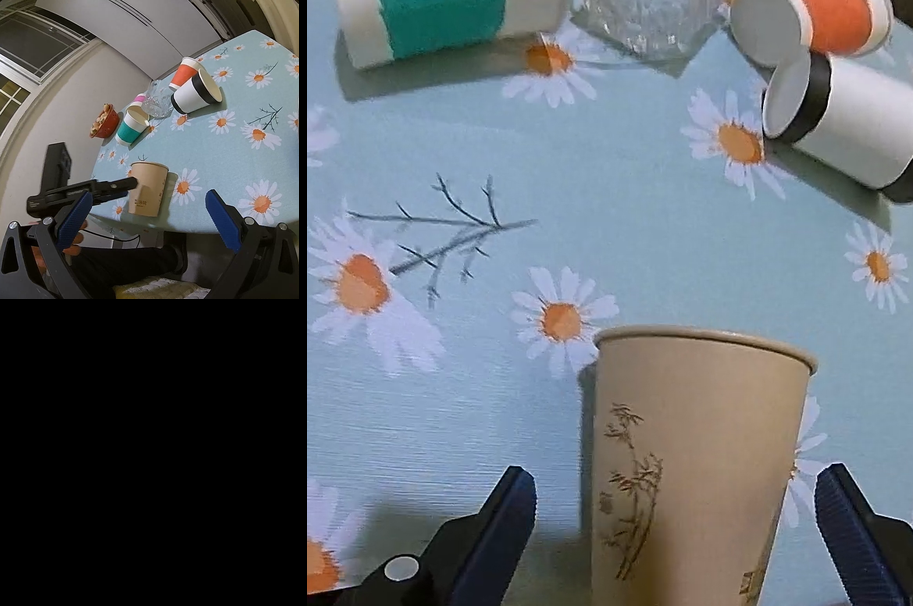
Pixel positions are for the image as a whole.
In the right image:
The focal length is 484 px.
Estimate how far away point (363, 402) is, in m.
0.134
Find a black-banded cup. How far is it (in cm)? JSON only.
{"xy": [864, 129], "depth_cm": 20.8}
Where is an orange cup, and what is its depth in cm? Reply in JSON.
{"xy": [820, 19], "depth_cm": 21.6}
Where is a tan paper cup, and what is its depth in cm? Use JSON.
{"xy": [692, 491], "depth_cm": 11.7}
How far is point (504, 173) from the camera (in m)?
0.172
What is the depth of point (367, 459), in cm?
13.1
